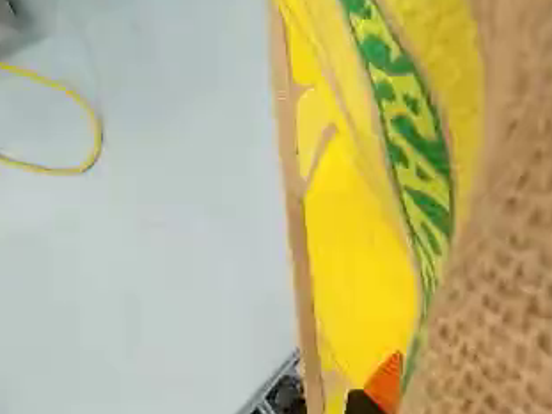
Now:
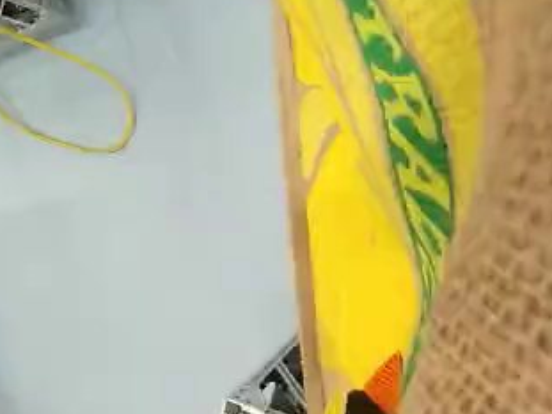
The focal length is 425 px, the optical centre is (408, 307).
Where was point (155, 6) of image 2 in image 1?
[114, 11]
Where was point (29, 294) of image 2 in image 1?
[10, 328]
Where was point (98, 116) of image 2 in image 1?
[63, 135]
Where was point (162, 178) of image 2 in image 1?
[135, 197]
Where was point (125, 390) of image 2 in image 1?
out of view
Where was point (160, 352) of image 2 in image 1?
[149, 382]
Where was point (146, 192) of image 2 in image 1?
[120, 213]
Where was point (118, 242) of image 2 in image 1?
[95, 268]
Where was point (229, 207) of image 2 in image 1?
[209, 223]
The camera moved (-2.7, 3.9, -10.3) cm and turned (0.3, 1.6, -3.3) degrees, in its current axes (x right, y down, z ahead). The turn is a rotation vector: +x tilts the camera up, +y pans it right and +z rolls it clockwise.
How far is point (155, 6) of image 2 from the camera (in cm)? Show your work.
In image 1: (114, 11)
Lens distortion: too large to triangulate
Depth by eye ≈ 99.3 cm
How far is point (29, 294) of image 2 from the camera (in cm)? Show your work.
In image 1: (10, 328)
Lens distortion: too large to triangulate
Depth by eye ≈ 125.2 cm
